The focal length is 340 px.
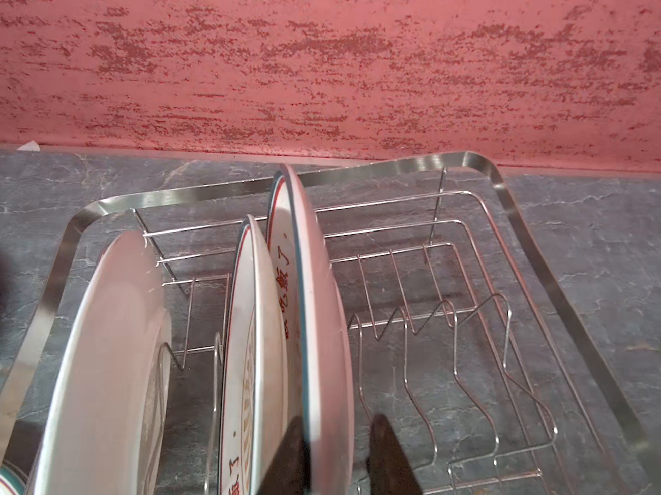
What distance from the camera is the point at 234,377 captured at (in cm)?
20.3

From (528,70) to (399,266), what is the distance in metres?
0.214

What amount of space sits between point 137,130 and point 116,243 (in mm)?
355

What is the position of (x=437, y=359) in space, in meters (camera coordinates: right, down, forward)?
(0.089, 0.087, 0.286)

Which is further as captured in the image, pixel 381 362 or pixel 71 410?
pixel 381 362

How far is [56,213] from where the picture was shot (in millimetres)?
394

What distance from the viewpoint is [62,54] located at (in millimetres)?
372

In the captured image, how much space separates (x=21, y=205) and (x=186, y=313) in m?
0.264

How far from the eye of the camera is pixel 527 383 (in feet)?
0.894

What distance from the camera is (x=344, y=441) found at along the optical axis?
0.288 feet

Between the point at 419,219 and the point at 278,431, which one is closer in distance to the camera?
the point at 278,431

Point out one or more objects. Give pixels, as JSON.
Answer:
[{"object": "wire prongs", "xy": [506, 336]}]

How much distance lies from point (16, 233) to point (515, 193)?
0.552m

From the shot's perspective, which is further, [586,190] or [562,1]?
[586,190]

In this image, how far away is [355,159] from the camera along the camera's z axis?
0.437 m

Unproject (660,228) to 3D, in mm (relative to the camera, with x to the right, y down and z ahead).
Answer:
(332, -18, 341)

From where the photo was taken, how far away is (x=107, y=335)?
0.140 meters

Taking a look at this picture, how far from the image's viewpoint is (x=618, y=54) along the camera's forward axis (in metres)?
0.306
